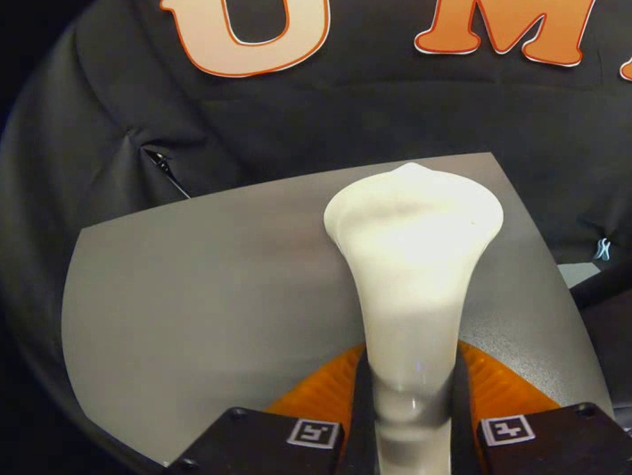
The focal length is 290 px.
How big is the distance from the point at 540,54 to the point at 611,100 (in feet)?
0.93

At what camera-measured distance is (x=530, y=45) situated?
1.138 feet

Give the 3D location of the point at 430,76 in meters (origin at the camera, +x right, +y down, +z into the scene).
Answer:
(0.219, -0.408, 0.500)

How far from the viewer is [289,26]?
43.9cm

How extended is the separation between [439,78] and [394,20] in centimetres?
19.2

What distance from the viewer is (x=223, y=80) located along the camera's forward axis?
0.58 meters

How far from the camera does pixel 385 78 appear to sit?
533mm

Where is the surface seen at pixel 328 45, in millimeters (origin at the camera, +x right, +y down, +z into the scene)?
(-17, -459, 481)

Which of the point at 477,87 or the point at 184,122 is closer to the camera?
the point at 477,87

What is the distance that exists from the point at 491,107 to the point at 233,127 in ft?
2.21

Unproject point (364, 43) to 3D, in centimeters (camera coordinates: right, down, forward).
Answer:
(5.8, -45.9, 46.4)

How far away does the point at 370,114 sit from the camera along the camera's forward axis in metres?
0.63

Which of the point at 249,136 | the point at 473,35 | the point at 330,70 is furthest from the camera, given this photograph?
the point at 249,136

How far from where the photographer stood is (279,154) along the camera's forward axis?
0.79 meters

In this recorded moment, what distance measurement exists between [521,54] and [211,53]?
27.86 inches

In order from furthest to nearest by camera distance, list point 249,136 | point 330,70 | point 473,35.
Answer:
point 249,136 → point 330,70 → point 473,35

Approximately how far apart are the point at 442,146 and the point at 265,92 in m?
0.49

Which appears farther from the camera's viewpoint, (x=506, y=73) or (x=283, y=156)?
(x=283, y=156)

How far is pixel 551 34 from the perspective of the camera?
0.29 metres

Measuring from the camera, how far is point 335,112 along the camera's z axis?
0.64 metres

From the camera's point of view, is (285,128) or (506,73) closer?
(506,73)

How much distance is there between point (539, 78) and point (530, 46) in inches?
3.87

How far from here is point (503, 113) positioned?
0.52 m
